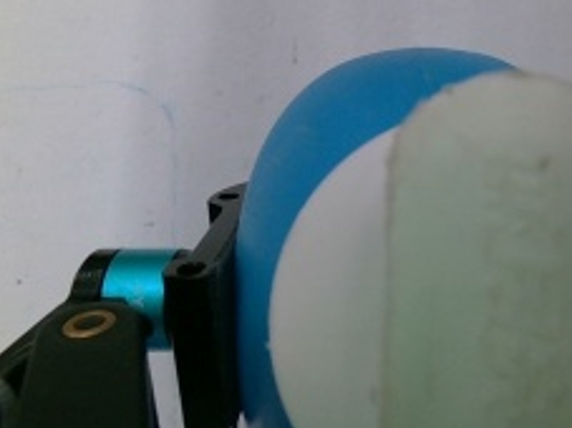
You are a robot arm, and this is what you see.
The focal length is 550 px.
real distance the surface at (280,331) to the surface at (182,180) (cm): 23.1
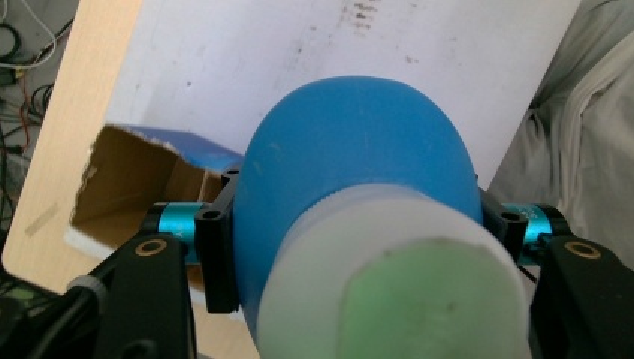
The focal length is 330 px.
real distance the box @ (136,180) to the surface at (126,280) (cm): 33.3
